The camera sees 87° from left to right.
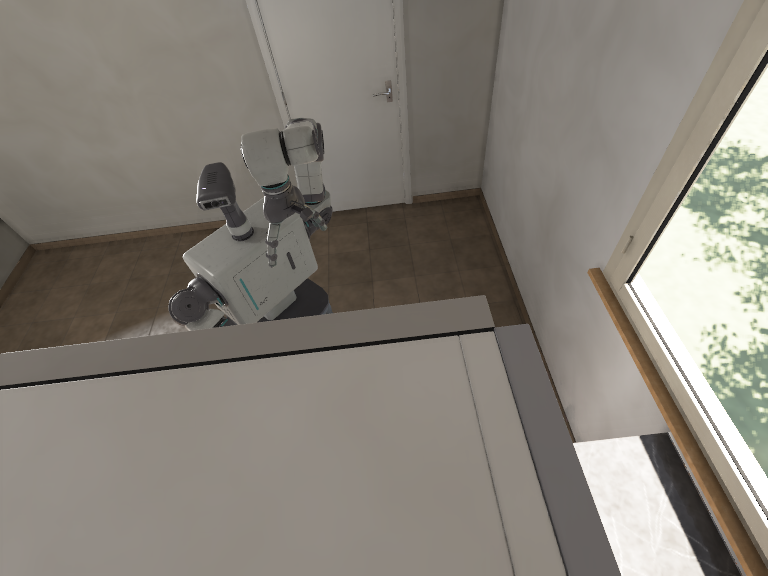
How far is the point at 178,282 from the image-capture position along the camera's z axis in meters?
3.232

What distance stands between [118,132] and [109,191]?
58.7 centimetres

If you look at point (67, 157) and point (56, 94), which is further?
point (67, 157)

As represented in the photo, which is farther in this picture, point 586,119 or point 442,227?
point 442,227

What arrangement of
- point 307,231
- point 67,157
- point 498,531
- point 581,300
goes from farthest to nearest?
point 67,157 → point 581,300 → point 307,231 → point 498,531

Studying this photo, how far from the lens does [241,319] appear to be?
1302mm

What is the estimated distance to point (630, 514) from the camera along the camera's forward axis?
1.232 metres

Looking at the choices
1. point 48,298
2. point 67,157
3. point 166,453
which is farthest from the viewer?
point 48,298

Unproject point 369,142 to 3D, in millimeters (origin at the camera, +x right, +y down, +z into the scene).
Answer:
(-111, -1114, 3086)

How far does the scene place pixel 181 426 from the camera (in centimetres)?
18.8

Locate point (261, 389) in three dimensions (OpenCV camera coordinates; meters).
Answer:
(-0.059, 0.049, 0.196)

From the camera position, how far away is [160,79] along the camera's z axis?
102.55 inches

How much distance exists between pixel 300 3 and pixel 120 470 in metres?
2.809

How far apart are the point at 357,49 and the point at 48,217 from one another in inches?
114.48

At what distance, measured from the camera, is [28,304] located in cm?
322.9

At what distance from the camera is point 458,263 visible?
3.093 metres

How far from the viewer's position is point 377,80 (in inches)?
107.49

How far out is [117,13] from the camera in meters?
2.310

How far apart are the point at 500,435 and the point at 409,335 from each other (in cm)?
6.4

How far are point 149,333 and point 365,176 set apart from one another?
203.5 centimetres

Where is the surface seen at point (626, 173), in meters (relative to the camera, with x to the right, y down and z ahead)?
(0.865, -0.408, 1.438)

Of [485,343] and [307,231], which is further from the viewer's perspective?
[307,231]

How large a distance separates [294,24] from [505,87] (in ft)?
4.466
